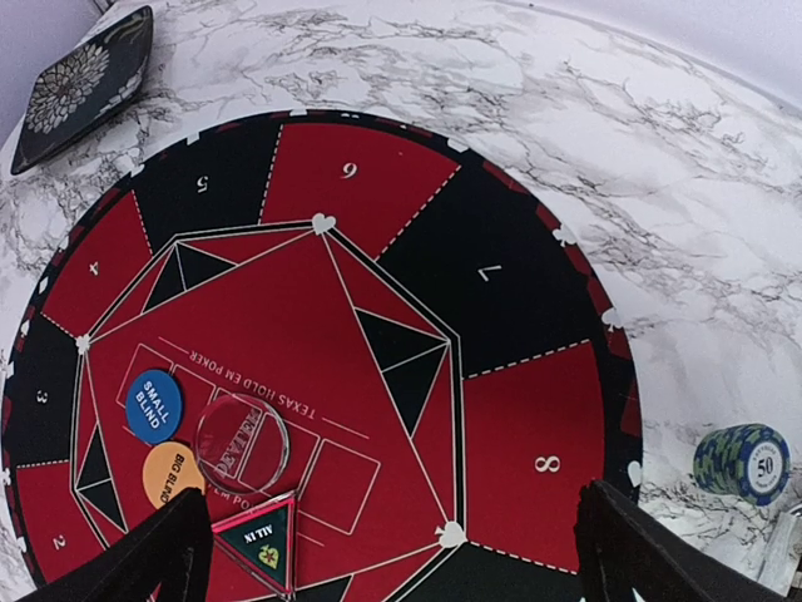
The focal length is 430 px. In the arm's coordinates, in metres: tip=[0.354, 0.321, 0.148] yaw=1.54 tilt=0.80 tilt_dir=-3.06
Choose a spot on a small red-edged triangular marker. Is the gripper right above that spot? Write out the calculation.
Small red-edged triangular marker: at (257, 536)
Spot straight below the gripper: (422, 477)
Gap right in the image ≈ -0.096 m
Gap up in the image ≈ -0.038 m
Image right, in the arm's axes = (cos(yaw), sin(yaw)) = (cos(1.54), sin(1.54)) = (0.031, 1.000)
Image up, in the arm's axes = (-sin(yaw), cos(yaw)) = (-1.000, 0.031)
Move = gap right × image right + gap up × image up = -0.096 × (0.031, 1.000) + (-0.038) × (-1.000, 0.031) = (0.035, -0.097) m
Target = tip + move = (0.354, 0.321) + (0.035, -0.097) = (0.389, 0.224) m
Length of the move = √(0.035² + (-0.097)²) = 0.103 m
Lined up (within 0.02 m)? 0.103 ≥ 0.02, so no
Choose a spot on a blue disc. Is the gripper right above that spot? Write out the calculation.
Blue disc: at (154, 404)
Spot straight below the gripper: (422, 477)
Gap right in the image ≈ -0.171 m
Gap up in the image ≈ 0.038 m
Image right, in the arm's axes = (cos(yaw), sin(yaw)) = (cos(1.54), sin(1.54)) = (0.031, 1.000)
Image up, in the arm's axes = (-sin(yaw), cos(yaw)) = (-1.000, 0.031)
Move = gap right × image right + gap up × image up = -0.171 × (0.031, 1.000) + 0.038 × (-1.000, 0.031) = (-0.043, -0.170) m
Target = tip + move = (0.354, 0.321) + (-0.043, -0.170) = (0.311, 0.151) m
Length of the move = √((-0.043)² + (-0.170)²) = 0.175 m
Lined up (within 0.02 m)? 0.175 ≥ 0.02, so no
